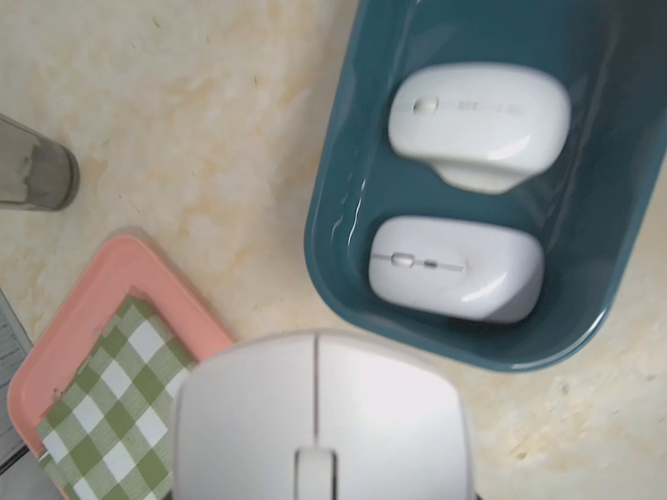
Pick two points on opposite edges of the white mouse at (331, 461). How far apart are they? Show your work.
Physical size ≈ 5.0 cm
Endpoints: (174, 461), (472, 461)
Apparent size = 472 - 174 = 298 px
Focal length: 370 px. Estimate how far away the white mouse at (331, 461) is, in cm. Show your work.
Distance = focal length * physical size / apparent size = 370 * 5.0 / 298 = 6.2 cm
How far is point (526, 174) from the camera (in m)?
0.228
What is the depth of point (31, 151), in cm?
28.8
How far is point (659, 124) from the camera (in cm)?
18.3
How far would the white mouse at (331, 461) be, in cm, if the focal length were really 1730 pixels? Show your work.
Distance = focal length * physical size / apparent size = 1730 * 5.0 / 298 = 29.0 cm
